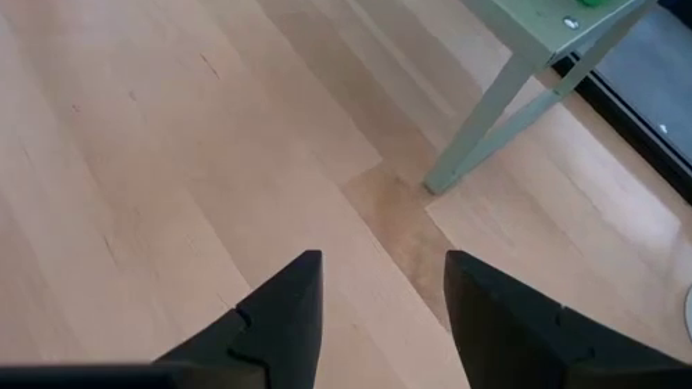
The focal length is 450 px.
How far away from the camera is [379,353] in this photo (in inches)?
11.07

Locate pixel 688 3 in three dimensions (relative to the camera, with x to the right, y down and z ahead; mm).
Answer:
(1706, -952, 2218)

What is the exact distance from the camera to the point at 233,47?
0.374 metres

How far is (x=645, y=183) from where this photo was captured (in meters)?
0.415

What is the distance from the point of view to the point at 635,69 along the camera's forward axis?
1935 mm

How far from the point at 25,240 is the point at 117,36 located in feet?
0.572

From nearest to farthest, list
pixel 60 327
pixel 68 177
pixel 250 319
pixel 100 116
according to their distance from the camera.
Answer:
pixel 250 319
pixel 60 327
pixel 68 177
pixel 100 116

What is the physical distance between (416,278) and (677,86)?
2230 mm

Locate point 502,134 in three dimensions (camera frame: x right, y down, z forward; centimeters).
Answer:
(13.9, -5.3, 40.0)

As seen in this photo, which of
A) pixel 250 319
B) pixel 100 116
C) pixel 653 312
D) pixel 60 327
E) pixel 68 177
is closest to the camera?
pixel 250 319

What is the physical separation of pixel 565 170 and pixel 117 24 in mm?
395

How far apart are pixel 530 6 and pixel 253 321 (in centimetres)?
23.1

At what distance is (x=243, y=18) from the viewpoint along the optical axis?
39.3cm

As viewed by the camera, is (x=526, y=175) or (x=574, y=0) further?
(x=526, y=175)

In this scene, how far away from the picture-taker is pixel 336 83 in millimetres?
382

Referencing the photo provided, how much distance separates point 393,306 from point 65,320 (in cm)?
19.3

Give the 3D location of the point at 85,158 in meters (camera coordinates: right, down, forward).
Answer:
(-0.172, -0.024, 0.296)

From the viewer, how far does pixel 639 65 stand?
1.962m

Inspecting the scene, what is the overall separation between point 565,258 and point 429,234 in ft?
0.374

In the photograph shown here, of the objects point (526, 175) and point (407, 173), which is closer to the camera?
point (407, 173)

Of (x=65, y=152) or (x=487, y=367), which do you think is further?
(x=65, y=152)

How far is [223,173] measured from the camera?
1.036 feet

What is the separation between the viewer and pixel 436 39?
0.444 metres
